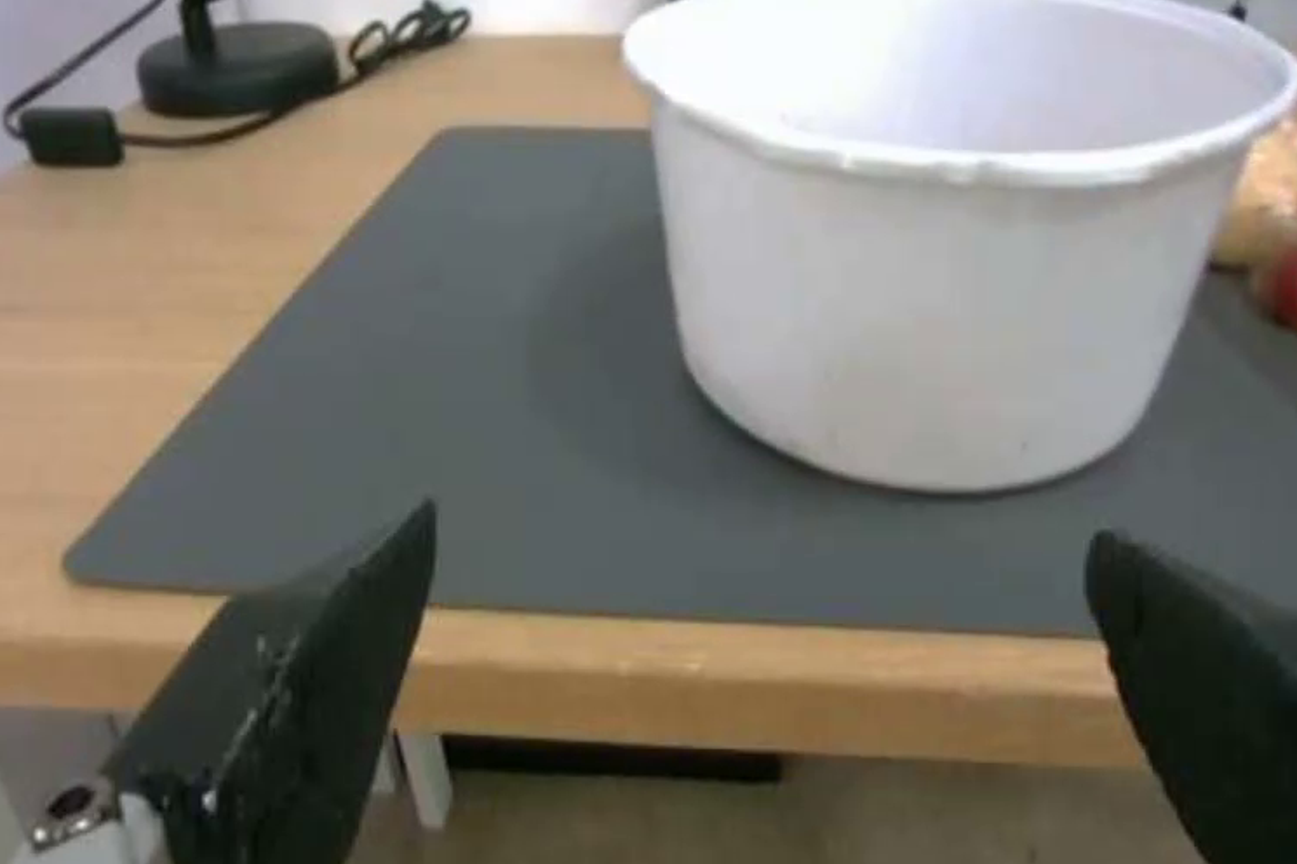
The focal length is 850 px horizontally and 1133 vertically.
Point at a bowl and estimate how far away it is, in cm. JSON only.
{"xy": [954, 222], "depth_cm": 23.2}
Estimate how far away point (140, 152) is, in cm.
57.0
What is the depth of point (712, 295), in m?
0.291
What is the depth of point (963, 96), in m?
0.394
